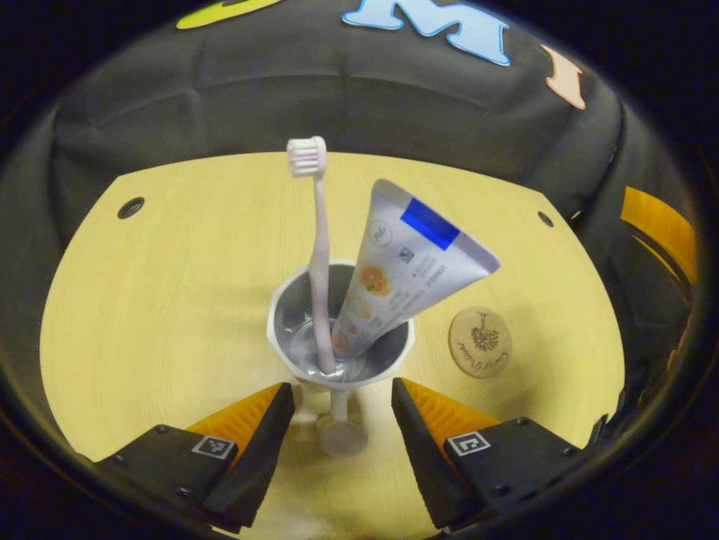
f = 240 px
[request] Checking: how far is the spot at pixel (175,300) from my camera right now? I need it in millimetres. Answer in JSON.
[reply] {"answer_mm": 205}
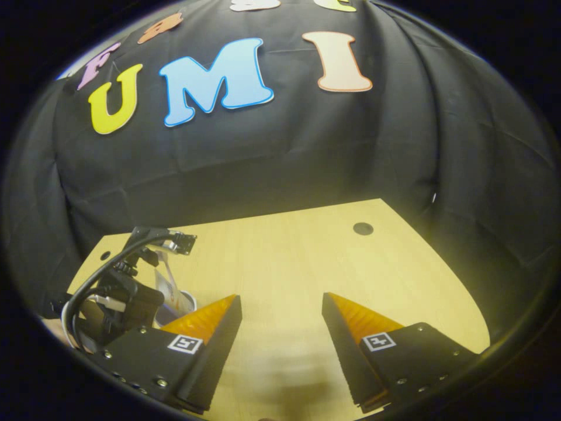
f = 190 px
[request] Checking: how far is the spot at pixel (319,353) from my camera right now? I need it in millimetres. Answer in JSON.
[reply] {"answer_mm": 196}
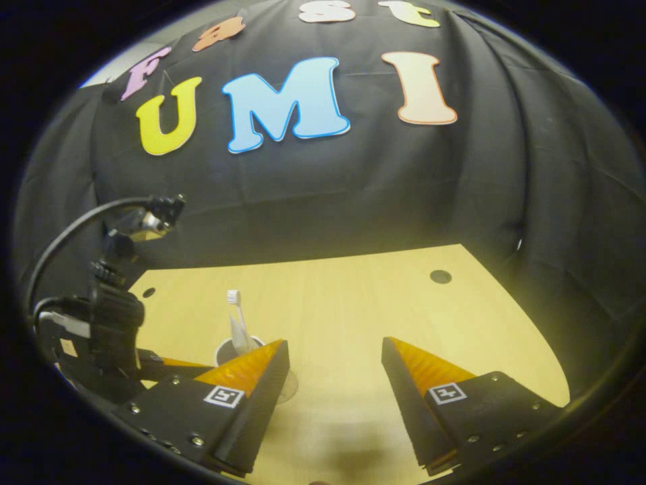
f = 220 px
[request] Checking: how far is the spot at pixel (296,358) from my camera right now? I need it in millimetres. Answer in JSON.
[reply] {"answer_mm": 316}
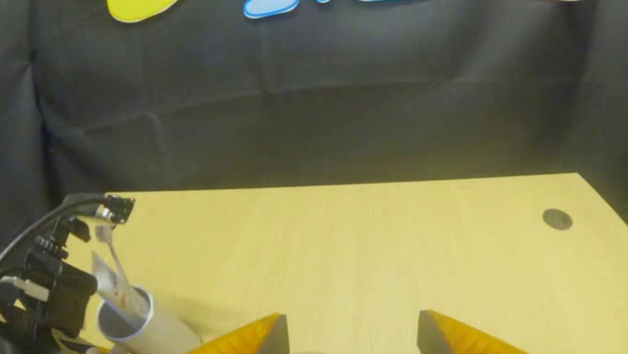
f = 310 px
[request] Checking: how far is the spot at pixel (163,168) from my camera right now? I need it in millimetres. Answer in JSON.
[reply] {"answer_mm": 704}
